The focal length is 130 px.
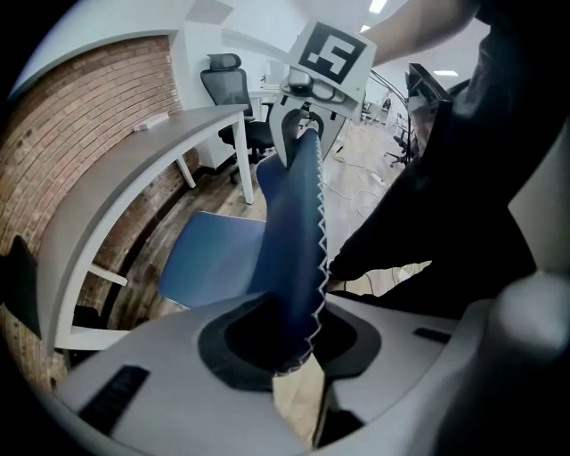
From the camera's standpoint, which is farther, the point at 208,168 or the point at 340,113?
the point at 208,168

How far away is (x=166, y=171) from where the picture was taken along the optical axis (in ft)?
2.911

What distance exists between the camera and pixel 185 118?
1.414 feet

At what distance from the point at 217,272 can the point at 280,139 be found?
42.6cm

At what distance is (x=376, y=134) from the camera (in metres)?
2.646

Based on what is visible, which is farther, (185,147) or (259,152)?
(259,152)

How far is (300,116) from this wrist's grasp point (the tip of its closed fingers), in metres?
0.230

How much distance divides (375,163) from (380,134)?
217.8 cm

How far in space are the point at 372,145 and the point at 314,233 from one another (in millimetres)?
3104

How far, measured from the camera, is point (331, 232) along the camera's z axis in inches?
39.91

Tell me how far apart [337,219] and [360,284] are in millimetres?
540

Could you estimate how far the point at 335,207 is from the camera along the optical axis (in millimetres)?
1149

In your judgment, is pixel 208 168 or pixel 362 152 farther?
pixel 362 152

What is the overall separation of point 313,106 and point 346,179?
1.470 m

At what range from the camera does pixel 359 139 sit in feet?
7.268

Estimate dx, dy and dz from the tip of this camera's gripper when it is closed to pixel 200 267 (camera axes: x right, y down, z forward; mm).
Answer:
(-304, 89, 305)

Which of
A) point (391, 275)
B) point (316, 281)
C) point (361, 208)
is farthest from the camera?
point (361, 208)

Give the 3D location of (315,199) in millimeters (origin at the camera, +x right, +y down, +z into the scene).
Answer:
(28, -26, 119)

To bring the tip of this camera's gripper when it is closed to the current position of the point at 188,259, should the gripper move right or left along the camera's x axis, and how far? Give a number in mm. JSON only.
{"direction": "left", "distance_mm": 368}

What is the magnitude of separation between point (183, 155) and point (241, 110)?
34.56 inches

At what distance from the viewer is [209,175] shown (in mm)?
1299

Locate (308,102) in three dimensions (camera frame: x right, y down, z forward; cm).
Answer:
(3.1, -16.5, 13.9)

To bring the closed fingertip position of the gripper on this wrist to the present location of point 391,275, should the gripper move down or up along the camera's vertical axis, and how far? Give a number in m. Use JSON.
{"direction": "down", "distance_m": 0.315}

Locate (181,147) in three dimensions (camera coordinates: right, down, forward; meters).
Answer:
(-0.339, -0.260, 0.333)

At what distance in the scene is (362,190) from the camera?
131.5 cm

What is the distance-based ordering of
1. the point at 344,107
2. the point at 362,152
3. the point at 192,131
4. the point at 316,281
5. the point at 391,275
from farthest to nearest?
the point at 362,152 → the point at 391,275 → the point at 192,131 → the point at 344,107 → the point at 316,281

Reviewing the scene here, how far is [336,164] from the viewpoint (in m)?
1.545
